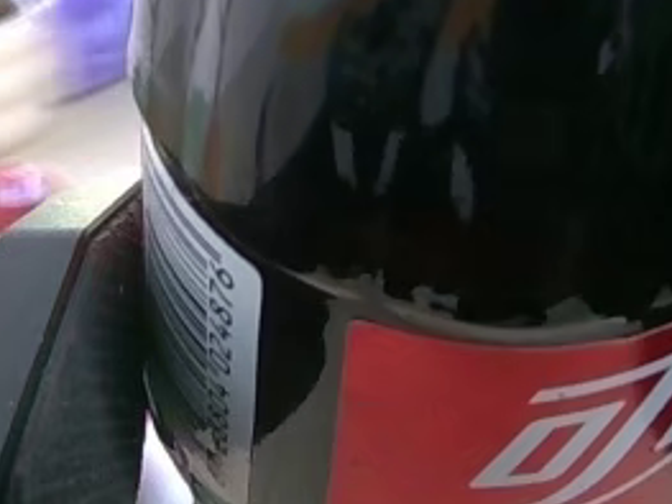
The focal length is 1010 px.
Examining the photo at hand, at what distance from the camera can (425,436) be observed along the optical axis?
67 mm

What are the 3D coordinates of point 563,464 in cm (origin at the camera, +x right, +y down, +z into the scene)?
(1.5, 1.4, 6.9)

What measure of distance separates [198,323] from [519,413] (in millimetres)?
23

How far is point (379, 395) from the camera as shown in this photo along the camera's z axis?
6.6 cm

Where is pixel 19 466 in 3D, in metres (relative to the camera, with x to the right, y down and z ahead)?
(-0.019, 0.013, 0.061)

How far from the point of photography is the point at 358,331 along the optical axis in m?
0.06

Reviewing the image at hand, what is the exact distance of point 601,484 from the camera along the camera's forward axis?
0.235ft

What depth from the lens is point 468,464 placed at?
6.8cm

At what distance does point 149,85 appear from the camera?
6.9cm

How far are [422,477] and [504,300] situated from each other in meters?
0.01

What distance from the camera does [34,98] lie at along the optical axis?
21.92 inches

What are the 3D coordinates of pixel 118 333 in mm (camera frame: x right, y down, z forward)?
(-17, 6, 79)

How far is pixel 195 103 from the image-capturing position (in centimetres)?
6.4

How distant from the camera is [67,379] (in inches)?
2.73
